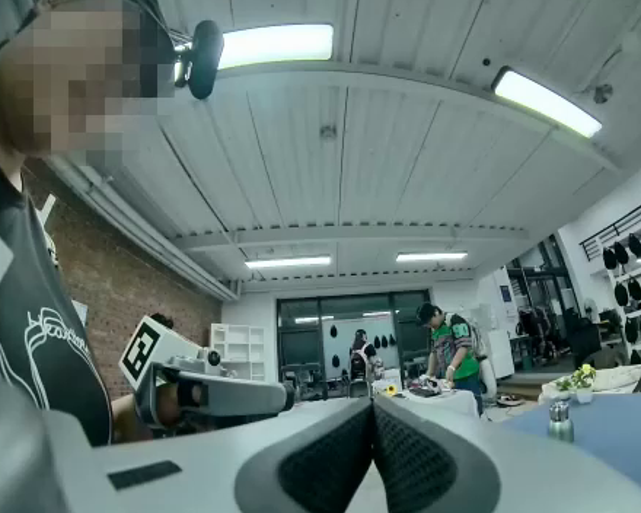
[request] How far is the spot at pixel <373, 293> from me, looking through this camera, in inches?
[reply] The camera is 186.9 inches from the spot at pixel <373, 293>.
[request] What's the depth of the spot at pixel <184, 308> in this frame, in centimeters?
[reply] About 331.2 centimeters.
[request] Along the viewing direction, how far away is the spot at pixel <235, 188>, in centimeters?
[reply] The depth is 234.7 centimeters.
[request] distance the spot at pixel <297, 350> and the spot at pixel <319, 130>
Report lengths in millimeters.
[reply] About 3944 millimeters apart.
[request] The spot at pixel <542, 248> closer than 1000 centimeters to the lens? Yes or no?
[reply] Yes
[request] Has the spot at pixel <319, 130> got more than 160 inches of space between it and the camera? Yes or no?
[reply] No
